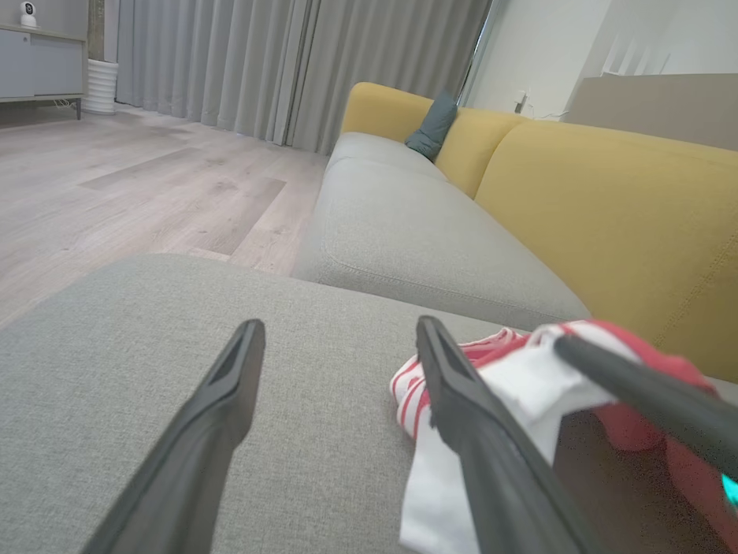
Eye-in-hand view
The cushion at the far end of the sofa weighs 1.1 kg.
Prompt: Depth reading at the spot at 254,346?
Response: approx. 0.09 m

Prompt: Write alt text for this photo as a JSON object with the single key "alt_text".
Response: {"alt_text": "Gripper's view over a grey and yellow sofa with red and white striped fabric on the seat, and grey curtains behind"}

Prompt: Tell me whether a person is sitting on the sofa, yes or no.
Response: No, nobody is sitting on the sofa.

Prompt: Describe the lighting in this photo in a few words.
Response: Bright, soft and even indoor light

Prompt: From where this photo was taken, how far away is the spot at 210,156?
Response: approx. 2.46 m

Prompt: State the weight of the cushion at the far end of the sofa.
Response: The cushion weighs 1.1 kg.

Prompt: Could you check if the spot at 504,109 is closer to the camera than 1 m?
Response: no

